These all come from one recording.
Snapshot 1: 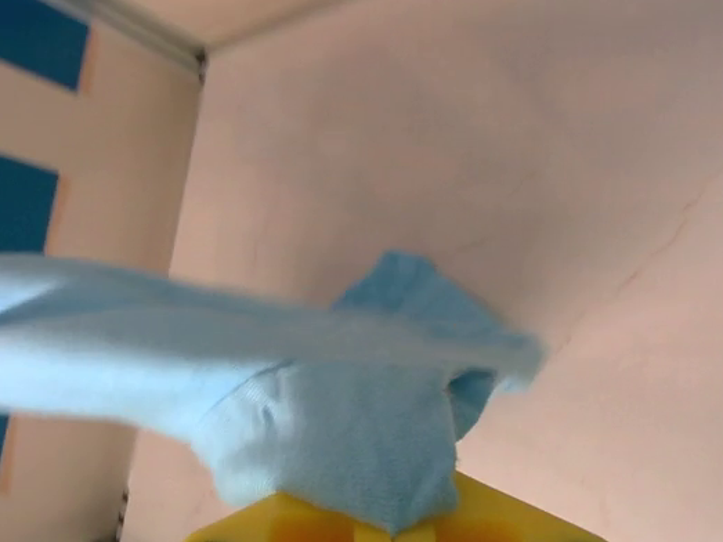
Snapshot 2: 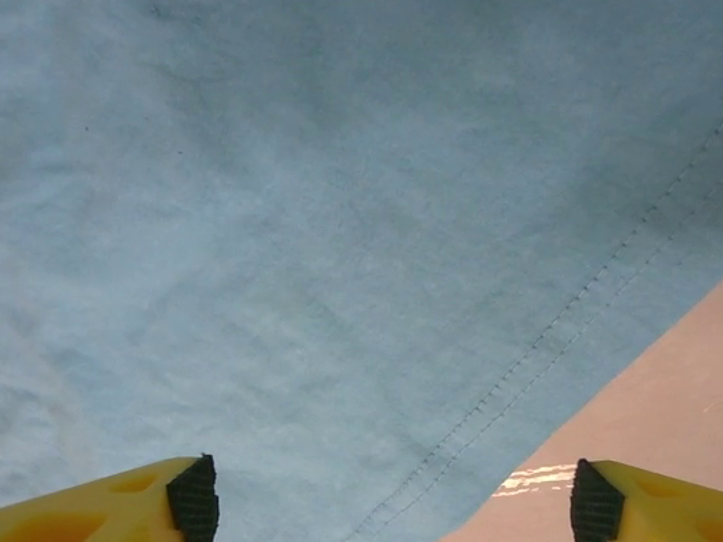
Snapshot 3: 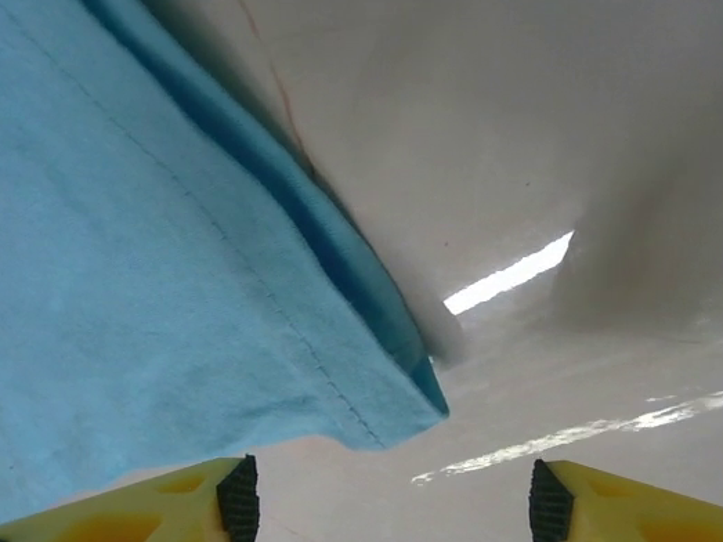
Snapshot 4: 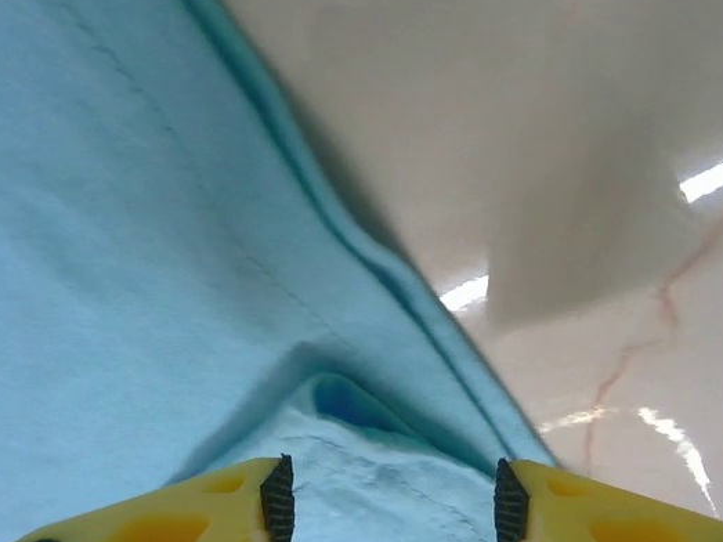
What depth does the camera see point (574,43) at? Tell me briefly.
Point (574,43) has a depth from the camera of 72 millimetres.

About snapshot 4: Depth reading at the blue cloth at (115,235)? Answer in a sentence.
From the lens, the blue cloth at (115,235) is about 102 millimetres away.

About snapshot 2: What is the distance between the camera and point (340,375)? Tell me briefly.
The scene depth at point (340,375) is 170 millimetres.

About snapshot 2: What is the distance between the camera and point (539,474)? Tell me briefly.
The z-distance from the camera to point (539,474) is 163 millimetres.

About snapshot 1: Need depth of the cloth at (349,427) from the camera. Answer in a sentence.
The z-distance from the camera to the cloth at (349,427) is 86 millimetres.

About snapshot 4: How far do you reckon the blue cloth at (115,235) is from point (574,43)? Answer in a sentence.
The blue cloth at (115,235) and point (574,43) sit about 83 millimetres from each other.

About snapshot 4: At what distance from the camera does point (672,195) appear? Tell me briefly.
The depth of point (672,195) is 82 millimetres.

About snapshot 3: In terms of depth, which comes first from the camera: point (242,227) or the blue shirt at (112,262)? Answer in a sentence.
Between point (242,227) and the blue shirt at (112,262), the lens is nearest to point (242,227).

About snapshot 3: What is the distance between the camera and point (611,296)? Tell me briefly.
Looking through the camera, point (611,296) is about 92 millimetres away.

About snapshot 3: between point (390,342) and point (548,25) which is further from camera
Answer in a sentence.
Of point (390,342) and point (548,25), the one farther from the camera is point (390,342).

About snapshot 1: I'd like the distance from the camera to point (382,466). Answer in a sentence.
From the look of it, point (382,466) is 79 millimetres from the camera.

